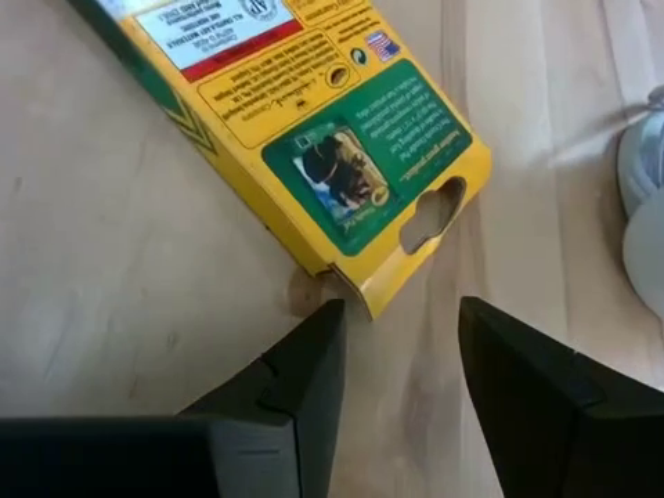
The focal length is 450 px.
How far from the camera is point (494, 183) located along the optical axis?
0.15 metres

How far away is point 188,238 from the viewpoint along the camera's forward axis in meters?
0.11

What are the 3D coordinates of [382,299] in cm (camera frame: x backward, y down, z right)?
(-11.7, 1.3, 1.3)

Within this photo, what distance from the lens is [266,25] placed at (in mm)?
122

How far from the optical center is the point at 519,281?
146 mm

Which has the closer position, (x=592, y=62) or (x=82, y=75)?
(x=82, y=75)

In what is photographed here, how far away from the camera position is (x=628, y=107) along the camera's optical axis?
0.21m

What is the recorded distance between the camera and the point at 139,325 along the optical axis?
0.316ft

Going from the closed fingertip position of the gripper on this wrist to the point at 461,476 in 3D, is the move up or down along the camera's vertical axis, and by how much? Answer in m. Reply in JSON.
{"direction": "down", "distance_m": 0.042}

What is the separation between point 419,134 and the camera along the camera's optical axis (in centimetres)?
13.3

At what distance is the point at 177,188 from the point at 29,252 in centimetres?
3.2

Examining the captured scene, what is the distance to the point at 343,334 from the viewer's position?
0.317 ft

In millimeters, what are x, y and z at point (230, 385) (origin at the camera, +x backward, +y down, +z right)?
(-67, 20, -15)

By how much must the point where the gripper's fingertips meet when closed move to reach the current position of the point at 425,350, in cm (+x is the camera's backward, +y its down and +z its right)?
(-1.5, 1.0, 0.6)

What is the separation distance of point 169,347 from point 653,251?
0.15m

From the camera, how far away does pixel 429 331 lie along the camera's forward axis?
0.12m

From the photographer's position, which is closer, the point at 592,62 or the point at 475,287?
the point at 475,287

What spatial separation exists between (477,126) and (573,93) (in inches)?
2.83

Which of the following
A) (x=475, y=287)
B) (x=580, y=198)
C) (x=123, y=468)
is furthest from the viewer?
(x=580, y=198)

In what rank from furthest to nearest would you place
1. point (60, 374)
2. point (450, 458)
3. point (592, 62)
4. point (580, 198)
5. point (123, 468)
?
point (592, 62)
point (580, 198)
point (450, 458)
point (60, 374)
point (123, 468)

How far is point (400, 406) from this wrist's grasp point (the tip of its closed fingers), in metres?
0.02

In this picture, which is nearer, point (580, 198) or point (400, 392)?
point (400, 392)

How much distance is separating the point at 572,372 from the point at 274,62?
100mm

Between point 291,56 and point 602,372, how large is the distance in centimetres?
10.4

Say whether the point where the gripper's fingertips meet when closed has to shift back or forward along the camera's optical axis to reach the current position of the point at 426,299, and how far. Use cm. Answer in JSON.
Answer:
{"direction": "forward", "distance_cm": 2.0}

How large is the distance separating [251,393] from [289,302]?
0.156 feet

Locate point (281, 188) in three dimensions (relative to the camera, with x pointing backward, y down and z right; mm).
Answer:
(-110, -15, -12)
